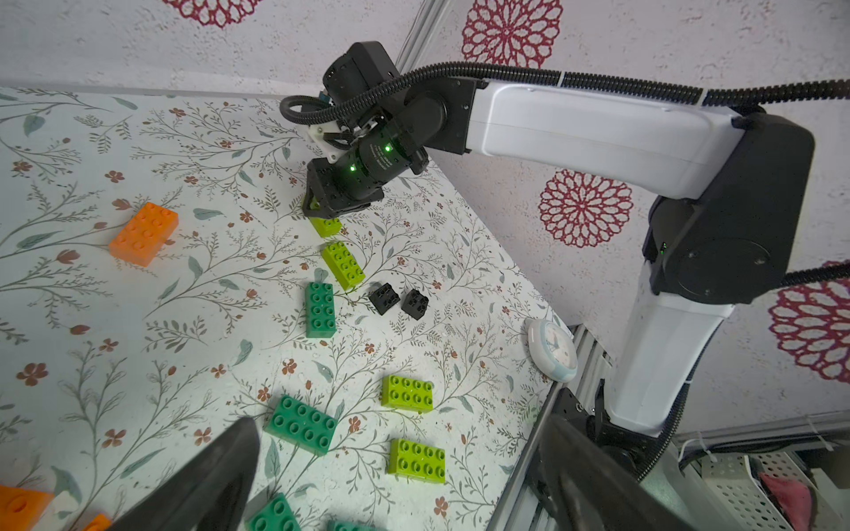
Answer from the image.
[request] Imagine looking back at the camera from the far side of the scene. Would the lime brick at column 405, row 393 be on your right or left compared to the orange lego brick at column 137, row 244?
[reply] left
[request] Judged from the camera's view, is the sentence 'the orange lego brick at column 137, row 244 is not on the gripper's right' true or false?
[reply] true
